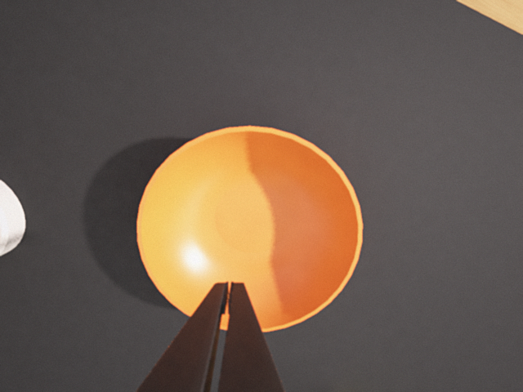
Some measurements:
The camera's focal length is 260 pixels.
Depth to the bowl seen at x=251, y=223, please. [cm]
24.6 cm

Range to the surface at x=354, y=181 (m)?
0.239 m

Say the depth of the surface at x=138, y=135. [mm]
226 mm

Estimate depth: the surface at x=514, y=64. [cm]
21.2 cm

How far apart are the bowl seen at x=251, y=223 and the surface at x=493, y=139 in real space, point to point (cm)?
22.7 cm

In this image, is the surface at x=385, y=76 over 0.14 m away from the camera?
yes

